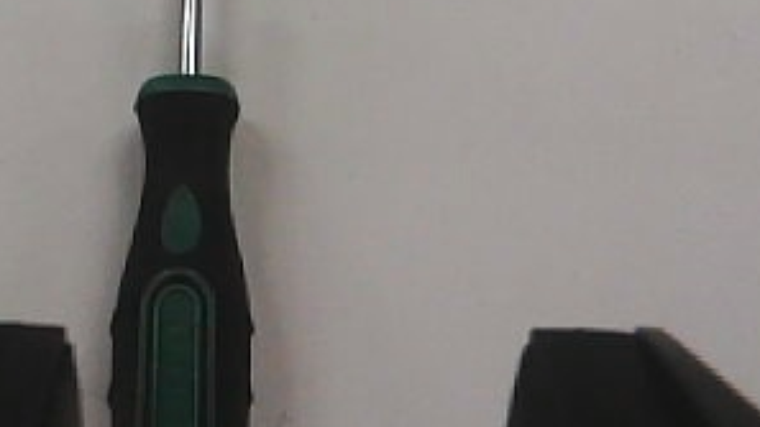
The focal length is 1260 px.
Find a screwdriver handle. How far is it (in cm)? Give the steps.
Position in the image: (180, 392)
Opposite edges: (113, 321), (251, 325)
Apparent size = sqrt((251 - 113)^2 + (325 - 321)^2) = 138 px
Real size ≈ 3.0 cm
Depth = focal length * real size / apparent size = 1260 * 3.0 / 138 = 27.4 cm
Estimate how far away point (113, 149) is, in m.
0.315
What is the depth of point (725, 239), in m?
0.301
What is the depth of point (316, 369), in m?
0.295
